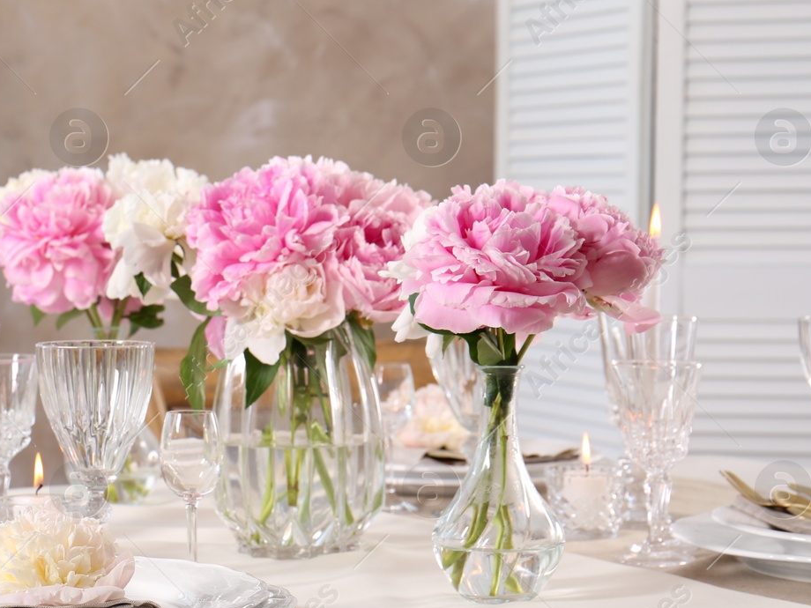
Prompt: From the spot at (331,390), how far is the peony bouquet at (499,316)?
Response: About 24 centimeters apart.

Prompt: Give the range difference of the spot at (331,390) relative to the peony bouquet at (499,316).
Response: I'd say 22 centimeters.

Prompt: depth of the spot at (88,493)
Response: The spot at (88,493) sits about 136 centimeters away.

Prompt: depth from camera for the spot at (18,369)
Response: Somewhere near 150 centimeters.

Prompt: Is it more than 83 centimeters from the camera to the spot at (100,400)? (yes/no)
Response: yes

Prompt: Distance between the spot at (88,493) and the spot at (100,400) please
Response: It comes to 7 centimeters.

